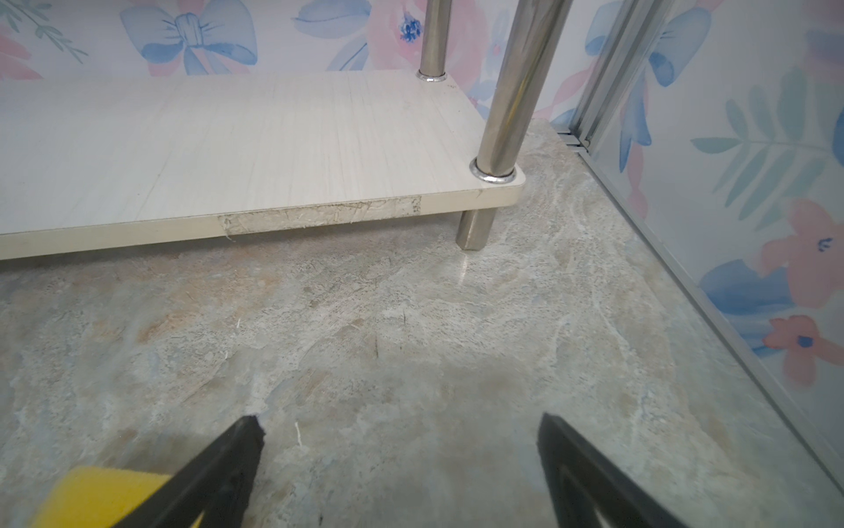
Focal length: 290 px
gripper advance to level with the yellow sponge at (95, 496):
0.5 cm
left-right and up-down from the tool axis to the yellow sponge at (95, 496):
12.1 cm to the left; 4.3 cm down
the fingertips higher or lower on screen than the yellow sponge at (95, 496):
higher
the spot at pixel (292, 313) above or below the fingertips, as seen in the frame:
above
